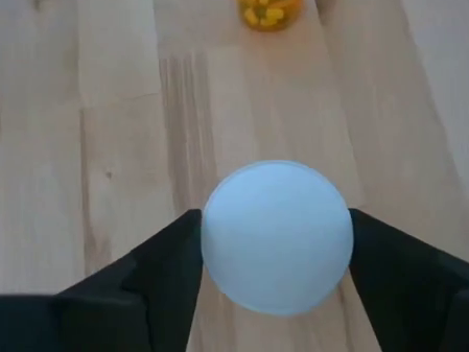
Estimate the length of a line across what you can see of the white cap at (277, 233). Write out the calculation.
Physical span: about 4.3 cm
Edges: (277, 161), (277, 314)
Span in pixels = 314 - 161 = 153 px
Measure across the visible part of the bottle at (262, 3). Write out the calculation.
Physical span: about 3.3 cm
Edges: (238, 3), (301, 3)
Span in pixels = 301 - 238 = 63 px
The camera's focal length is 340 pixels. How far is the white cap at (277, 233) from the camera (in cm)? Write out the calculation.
Distance = focal length * physical span / span in pixels = 340 * 4.3 / 153 = 9.6 cm
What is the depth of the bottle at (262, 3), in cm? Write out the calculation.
Distance = focal length * physical span / span in pixels = 340 * 3.3 / 63 = 17.8 cm
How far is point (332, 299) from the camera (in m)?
0.152
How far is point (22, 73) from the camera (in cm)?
19.5
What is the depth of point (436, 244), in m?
0.153
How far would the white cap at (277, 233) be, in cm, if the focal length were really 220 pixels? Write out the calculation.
Distance = focal length * physical span / span in pixels = 220 * 4.3 / 153 = 6.2 cm
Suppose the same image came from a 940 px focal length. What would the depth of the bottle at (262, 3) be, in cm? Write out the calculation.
Distance = focal length * physical span / span in pixels = 940 * 3.3 / 63 = 49.2 cm
